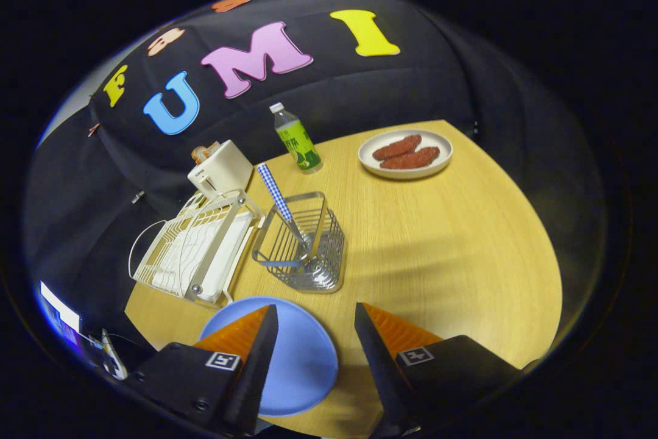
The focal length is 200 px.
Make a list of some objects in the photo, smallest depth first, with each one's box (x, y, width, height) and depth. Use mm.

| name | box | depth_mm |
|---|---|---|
| blue checkered handle utensil | [256, 163, 49, 84] | 232 |
| brown sweet potato | [380, 146, 60, 23] | 314 |
| brown sweet potato | [372, 135, 50, 26] | 364 |
| green labeled plastic bottle | [270, 102, 53, 72] | 379 |
| white oval plate | [358, 129, 95, 50] | 409 |
| white dish rack | [128, 190, 137, 119] | 441 |
| white toaster | [188, 140, 65, 59] | 504 |

